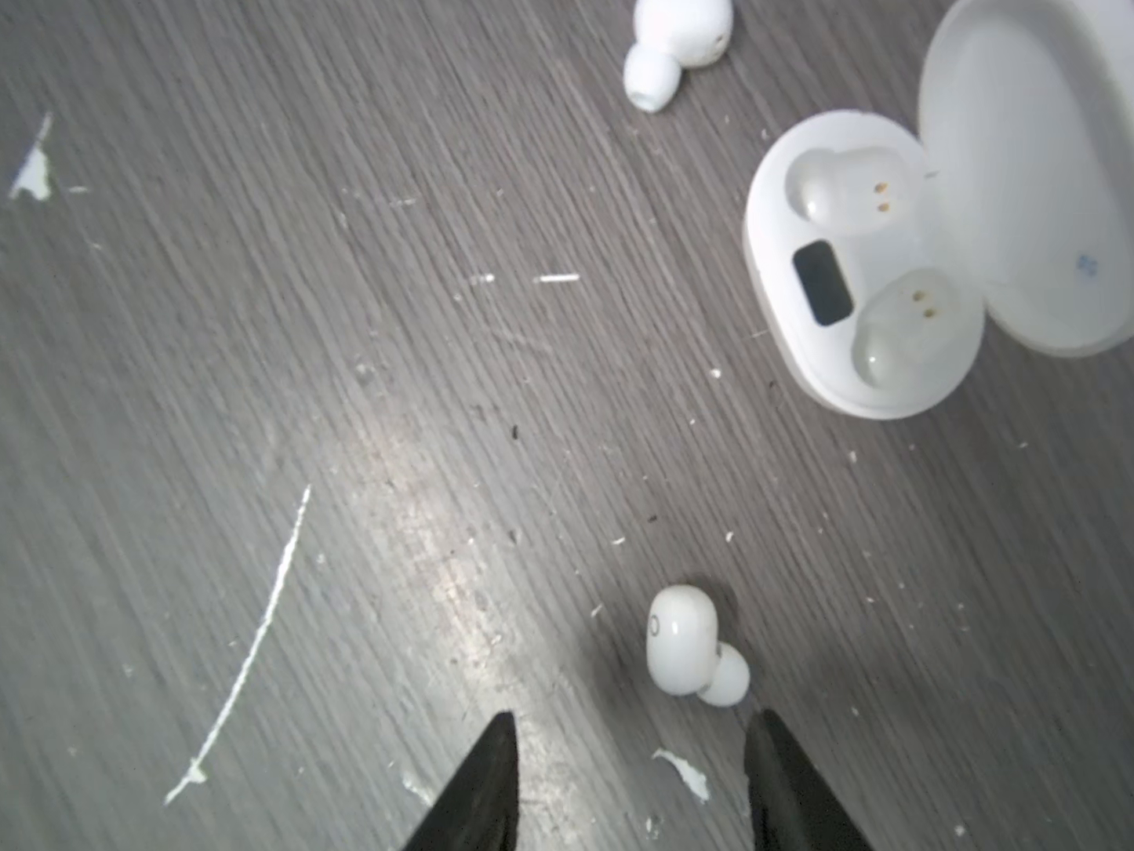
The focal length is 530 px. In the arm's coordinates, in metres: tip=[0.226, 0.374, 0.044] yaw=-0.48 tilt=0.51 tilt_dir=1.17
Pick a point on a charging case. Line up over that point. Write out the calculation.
Charging case: pixel (1040, 214)
Going straight down, the gripper lands at: (637, 671)
Gap right in the image ≈ 0.069 m
Gap up in the image ≈ 0.086 m
Image right, in the arm's axes = (cos(yaw), sin(yaw)) = (cos(-0.48), sin(-0.48)) = (0.887, -0.462)
Image up, in the arm's axes = (-sin(yaw), cos(yaw)) = (0.462, 0.887)
Move = gap right × image right + gap up × image up = 0.069 × (0.887, -0.462) + 0.086 × (0.462, 0.887) = (0.101, 0.044) m
New position = tip + move = (0.226, 0.374) + (0.101, 0.044) = (0.327, 0.418) m
Distance to move = √(0.101² + 0.044²) = 0.110 m
Lined up before moving (within 0.02 m)? 0.110 ≥ 0.02, so no
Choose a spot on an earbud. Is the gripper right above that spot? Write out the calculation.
Earbud: pixel (695, 665)
Going straight down, the gripper lands at: (637, 671)
Gap right in the image ≈ 0.013 m
Gap up in the image ≈ 0.003 m
Image right, in the arm's axes = (cos(yaw), sin(yaw)) = (cos(-0.48), sin(-0.48)) = (0.887, -0.462)
Image up, in the arm's axes = (-sin(yaw), cos(yaw)) = (0.462, 0.887)
Move = gap right × image right + gap up × image up = 0.013 × (0.887, -0.462) + 0.003 × (0.462, 0.887) = (0.013, -0.003) m
New position = tip + move = (0.226, 0.374) + (0.013, -0.003) = (0.239, 0.371) m
Distance to move = √(0.013² + (-0.003)²) = 0.013 m
Lined up (within 0.02 m)? 0.013 < 0.02, so yes
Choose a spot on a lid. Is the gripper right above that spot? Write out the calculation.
Lid: pixel (1055, 129)
Going straight down, the gripper lands at: (637, 671)
Gap right in the image ≈ 0.066 m
Gap up in the image ≈ 0.094 m
Image right, in the arm's axes = (cos(yaw), sin(yaw)) = (cos(-0.48), sin(-0.48)) = (0.887, -0.462)
Image up, in the arm's axes = (-sin(yaw), cos(yaw)) = (0.462, 0.887)
Move = gap right × image right + gap up × image up = 0.066 × (0.887, -0.462) + 0.094 × (0.462, 0.887) = (0.102, 0.053) m
New position = tip + move = (0.226, 0.374) + (0.102, 0.053) = (0.328, 0.427) m
Distance to move = √(0.102² + 0.053²) = 0.115 m
Lined up (within 0.02 m)? 0.115 ≥ 0.02, so no
